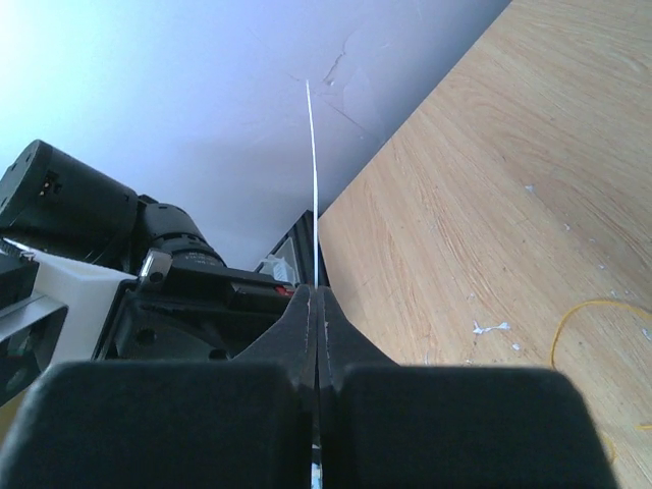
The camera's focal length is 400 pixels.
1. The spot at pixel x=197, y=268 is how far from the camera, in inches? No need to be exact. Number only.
8
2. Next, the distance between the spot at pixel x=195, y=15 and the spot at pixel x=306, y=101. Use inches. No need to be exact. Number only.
8
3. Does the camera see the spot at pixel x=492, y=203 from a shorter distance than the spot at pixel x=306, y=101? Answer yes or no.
Yes
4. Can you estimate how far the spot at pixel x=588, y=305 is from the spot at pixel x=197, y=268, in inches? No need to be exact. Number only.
13
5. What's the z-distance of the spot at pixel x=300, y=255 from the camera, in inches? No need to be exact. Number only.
30
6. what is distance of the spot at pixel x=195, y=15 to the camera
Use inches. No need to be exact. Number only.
22
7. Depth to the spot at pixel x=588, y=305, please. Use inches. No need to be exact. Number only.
13
